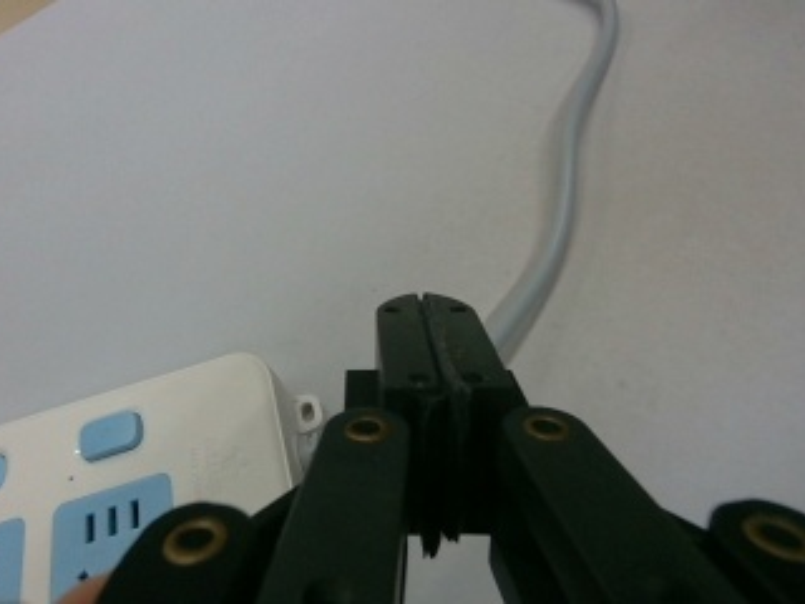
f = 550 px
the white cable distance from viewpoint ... 8.0 inches
